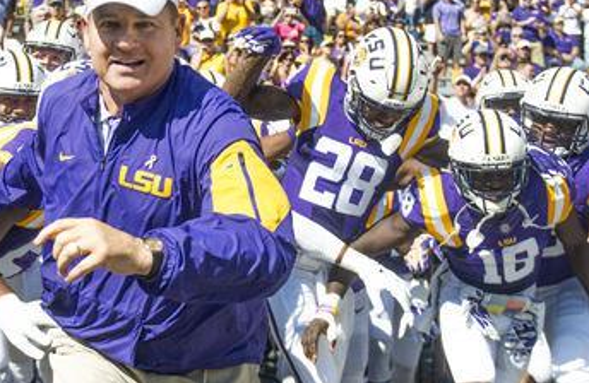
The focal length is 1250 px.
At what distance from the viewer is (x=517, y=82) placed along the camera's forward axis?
7.67 meters

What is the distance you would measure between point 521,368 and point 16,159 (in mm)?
3004

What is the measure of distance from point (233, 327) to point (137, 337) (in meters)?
0.27

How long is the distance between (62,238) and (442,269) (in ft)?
11.3

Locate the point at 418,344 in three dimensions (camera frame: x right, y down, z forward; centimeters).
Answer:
(75, 93, 762)

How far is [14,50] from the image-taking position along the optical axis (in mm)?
6046

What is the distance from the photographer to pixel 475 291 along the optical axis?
5721 millimetres

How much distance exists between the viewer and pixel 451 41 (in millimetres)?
20284

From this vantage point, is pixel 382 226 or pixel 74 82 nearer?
pixel 74 82

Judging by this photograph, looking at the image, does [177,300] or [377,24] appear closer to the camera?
[177,300]

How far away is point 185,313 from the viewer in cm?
328

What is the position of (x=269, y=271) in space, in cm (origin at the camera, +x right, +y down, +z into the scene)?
(-6, 19, 295)

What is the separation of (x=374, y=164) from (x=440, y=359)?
2.51 metres

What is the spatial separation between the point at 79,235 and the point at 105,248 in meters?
0.06

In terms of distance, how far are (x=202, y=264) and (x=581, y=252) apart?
10.5 feet

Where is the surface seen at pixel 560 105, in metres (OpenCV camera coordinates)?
(1.26, -0.41, 6.08)

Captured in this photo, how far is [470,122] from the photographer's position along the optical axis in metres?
5.50

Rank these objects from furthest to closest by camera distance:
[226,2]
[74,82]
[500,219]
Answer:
[226,2], [500,219], [74,82]

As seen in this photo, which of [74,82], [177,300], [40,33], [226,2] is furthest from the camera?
[226,2]

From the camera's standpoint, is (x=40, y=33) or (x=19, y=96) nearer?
(x=19, y=96)

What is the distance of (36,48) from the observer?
273 inches

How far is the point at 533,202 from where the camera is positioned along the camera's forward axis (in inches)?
218

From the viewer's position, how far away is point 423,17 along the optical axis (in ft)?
70.7
